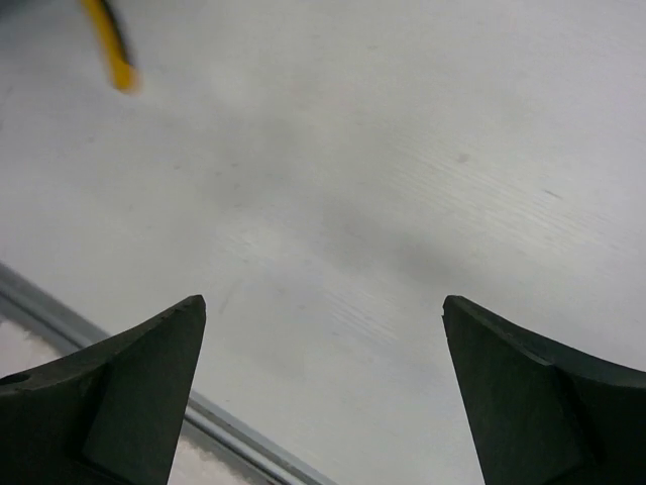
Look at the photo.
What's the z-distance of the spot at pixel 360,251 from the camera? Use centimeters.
It's roughly 29.8 centimetres from the lens.
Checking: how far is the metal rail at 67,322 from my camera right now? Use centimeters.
Looks like 35.7 centimetres.
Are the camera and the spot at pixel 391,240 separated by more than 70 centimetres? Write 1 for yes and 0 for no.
0
